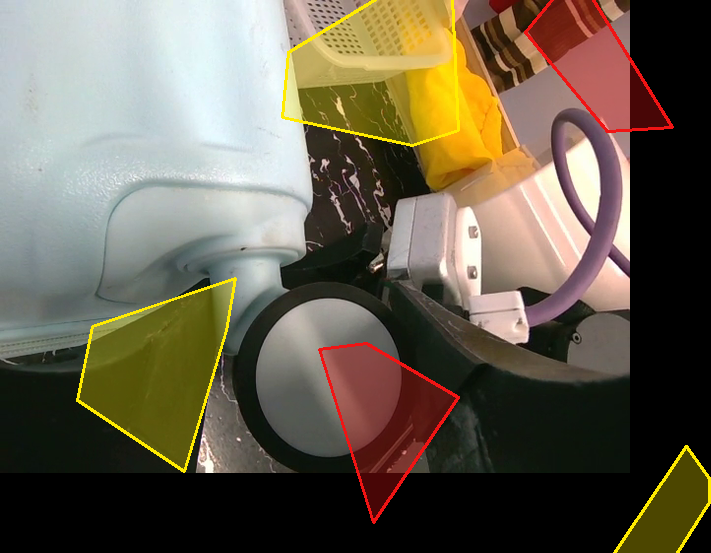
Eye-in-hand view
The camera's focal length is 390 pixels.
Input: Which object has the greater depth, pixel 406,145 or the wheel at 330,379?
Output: pixel 406,145
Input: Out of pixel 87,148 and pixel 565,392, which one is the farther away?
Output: pixel 87,148
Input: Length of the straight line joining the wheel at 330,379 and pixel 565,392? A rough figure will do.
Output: 7 centimetres
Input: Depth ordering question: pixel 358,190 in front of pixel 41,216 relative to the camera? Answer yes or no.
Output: no
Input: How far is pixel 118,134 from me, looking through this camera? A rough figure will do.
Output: 10 centimetres
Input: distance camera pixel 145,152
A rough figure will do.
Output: 10 centimetres
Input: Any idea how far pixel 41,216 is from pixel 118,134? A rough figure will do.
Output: 3 centimetres
